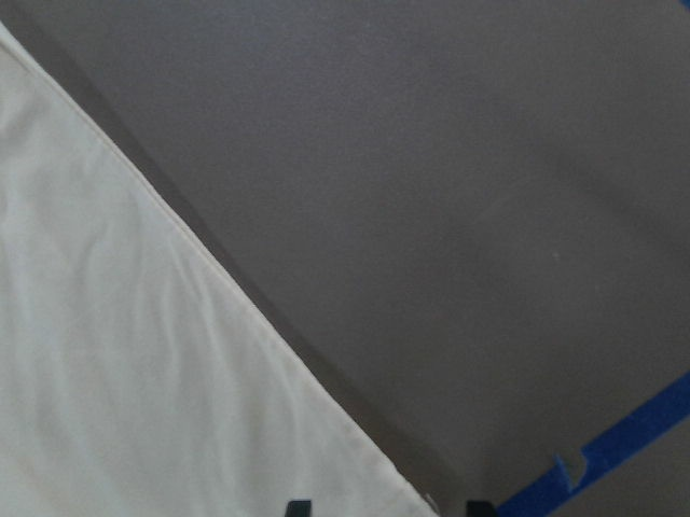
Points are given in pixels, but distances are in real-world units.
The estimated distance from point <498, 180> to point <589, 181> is 1.1 inches.
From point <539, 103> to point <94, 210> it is 6.5 inches.
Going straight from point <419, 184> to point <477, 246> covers 1.1 inches.
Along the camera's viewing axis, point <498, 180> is 6.5 inches out.
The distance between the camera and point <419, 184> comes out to 6.7 inches.
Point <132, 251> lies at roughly 7.3 inches from the camera.
